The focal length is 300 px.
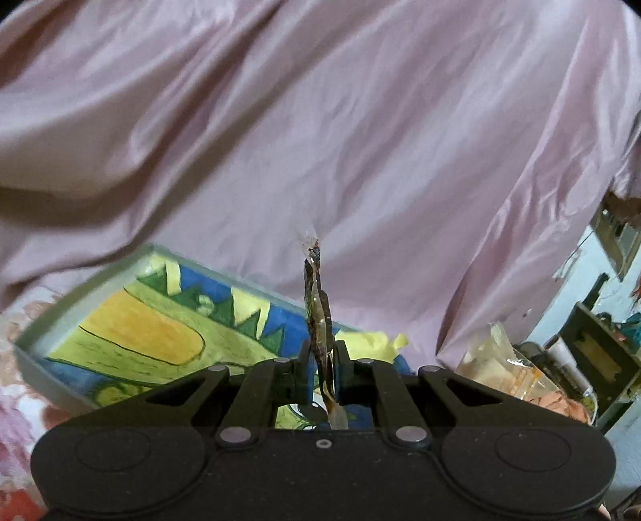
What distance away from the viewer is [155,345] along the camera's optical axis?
23.8 centimetres

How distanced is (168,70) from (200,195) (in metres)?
0.191

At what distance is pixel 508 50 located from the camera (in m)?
0.288

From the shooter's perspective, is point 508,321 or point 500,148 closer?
point 500,148

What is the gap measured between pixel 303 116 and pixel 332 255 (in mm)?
204

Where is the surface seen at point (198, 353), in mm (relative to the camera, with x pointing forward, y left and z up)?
(260, 119, -74)

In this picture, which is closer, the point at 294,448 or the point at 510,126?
the point at 294,448

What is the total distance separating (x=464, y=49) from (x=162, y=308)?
534 millimetres

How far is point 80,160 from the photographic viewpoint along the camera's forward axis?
0.567 feet

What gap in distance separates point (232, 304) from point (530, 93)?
0.545 m

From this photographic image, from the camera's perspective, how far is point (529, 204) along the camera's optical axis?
0.506 m

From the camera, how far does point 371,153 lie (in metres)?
0.382

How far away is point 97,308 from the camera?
0.739 feet

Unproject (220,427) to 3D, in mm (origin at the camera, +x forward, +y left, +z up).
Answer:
(60, 24, -35)

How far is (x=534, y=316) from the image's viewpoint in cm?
74.2

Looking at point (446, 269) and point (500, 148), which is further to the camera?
point (446, 269)

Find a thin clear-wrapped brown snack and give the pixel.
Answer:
(319, 317)

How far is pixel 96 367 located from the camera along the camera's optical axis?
0.579 feet
